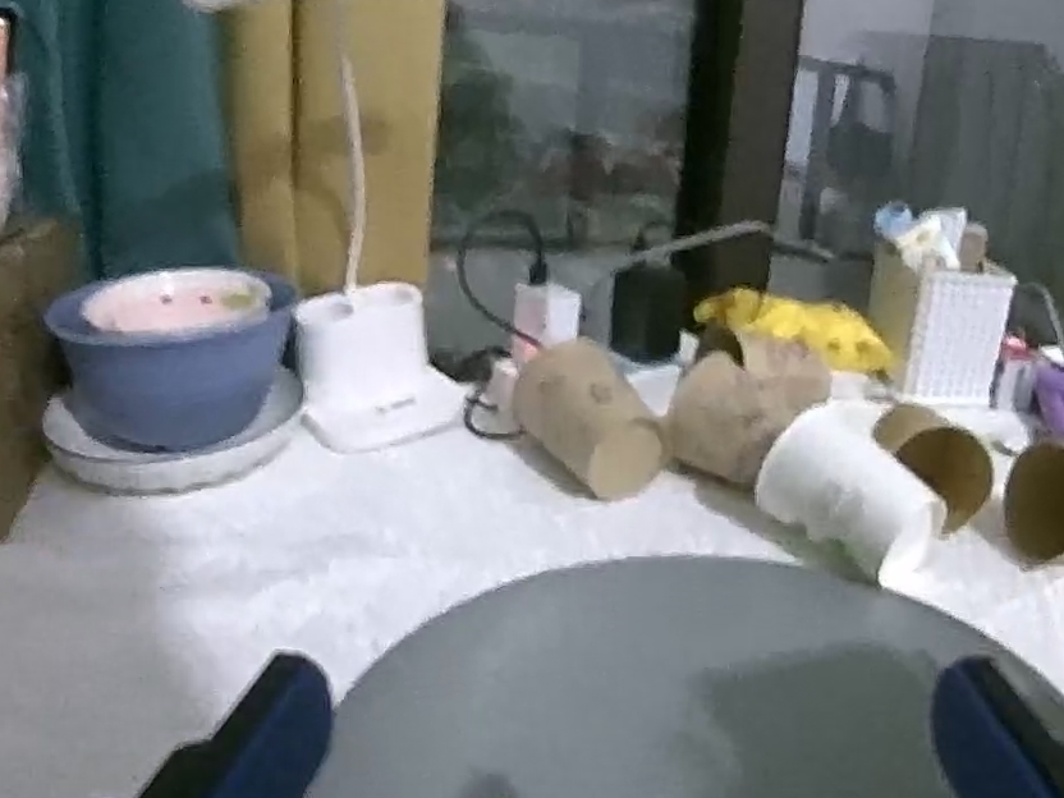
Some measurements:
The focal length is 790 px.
I'm curious how wide the white cup located at (x=825, y=476) is. (in centimeters) Round it. Return JSON.
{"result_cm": 6}
Tell me how long the white cup located at (x=825, y=476) is, end to end. (in centimeters) Round it. Return JSON.
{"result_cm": 10}
How far is the white cup located at (x=825, y=476) from me, looking through this camera in centimeters? Round it. Return JSON.
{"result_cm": 39}
The blue bowl located at (x=136, y=390) and the white cup located at (x=825, y=476): distance in centimeters? Round it. Return JSON.
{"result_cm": 37}
